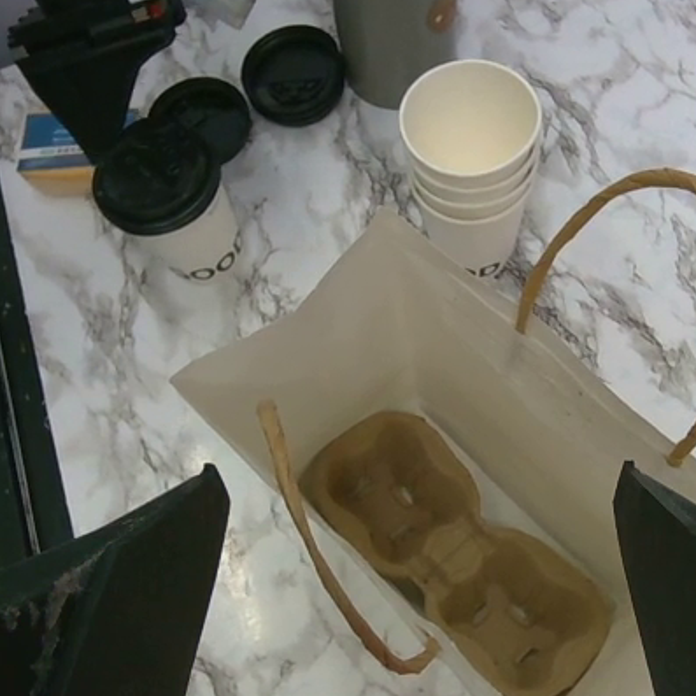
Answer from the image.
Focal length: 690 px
How wide do my fingers need to spread to hold the black lid at (295, 65)? Tell me briefly.

Close to 9.1 centimetres.

Does the black lid at (295, 65) or the paper bag sit farther from the camera? Answer in a sentence.

My answer is the black lid.

